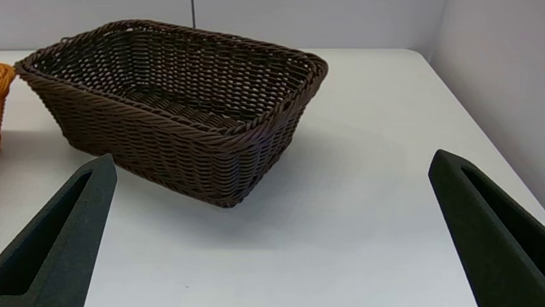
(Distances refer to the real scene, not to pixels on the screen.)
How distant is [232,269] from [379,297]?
0.117m

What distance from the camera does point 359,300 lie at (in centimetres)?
31.4

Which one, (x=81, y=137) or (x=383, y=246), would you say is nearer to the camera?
(x=383, y=246)

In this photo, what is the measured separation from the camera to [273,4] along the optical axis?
702 millimetres

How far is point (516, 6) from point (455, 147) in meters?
0.188

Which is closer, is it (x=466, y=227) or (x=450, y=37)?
(x=466, y=227)

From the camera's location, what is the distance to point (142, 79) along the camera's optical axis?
57.2 centimetres

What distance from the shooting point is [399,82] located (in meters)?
0.640

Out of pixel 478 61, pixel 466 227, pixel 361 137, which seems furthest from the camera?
pixel 478 61

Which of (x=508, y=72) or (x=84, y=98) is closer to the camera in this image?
(x=84, y=98)

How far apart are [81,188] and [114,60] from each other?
47.8 centimetres

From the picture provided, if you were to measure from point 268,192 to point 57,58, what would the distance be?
28.4 centimetres

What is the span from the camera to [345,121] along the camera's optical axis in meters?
0.539

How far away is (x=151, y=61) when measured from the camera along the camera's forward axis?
21.76 inches

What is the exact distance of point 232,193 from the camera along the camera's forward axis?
37.9 centimetres

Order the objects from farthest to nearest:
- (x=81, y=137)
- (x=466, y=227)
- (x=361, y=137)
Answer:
(x=361, y=137) → (x=81, y=137) → (x=466, y=227)

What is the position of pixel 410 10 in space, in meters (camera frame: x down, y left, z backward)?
(-0.233, -0.223, -0.716)

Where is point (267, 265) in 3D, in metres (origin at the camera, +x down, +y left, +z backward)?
(0.093, 0.005, -0.339)

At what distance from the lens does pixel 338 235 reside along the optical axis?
371 millimetres

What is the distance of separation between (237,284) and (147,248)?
8.9 cm

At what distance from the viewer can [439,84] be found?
0.638 metres

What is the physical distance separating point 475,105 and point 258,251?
417 mm

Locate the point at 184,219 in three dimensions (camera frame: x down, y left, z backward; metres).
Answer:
(0.062, 0.083, -0.379)
